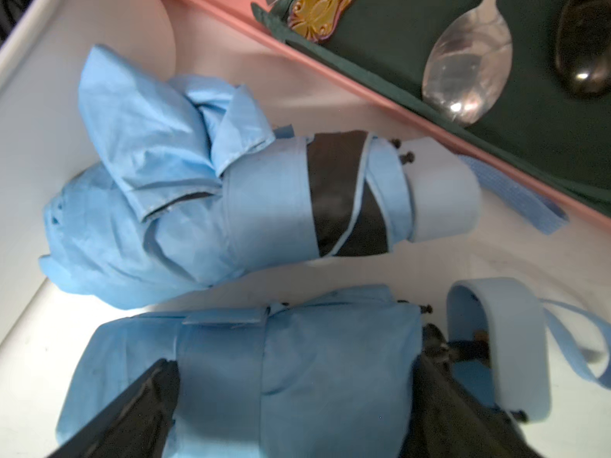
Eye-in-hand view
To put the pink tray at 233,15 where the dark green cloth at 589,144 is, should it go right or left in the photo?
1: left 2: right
2: right
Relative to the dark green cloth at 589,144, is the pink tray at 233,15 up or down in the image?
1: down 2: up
2: up
